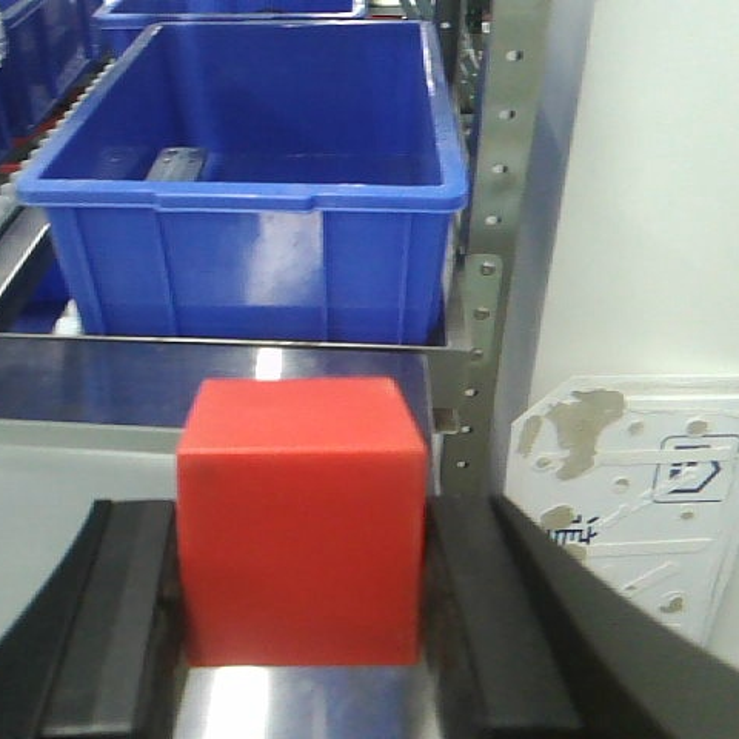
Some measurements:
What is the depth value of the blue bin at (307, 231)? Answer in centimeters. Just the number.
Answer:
60.4
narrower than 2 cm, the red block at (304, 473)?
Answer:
no
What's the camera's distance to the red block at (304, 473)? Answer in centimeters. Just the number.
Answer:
10.2
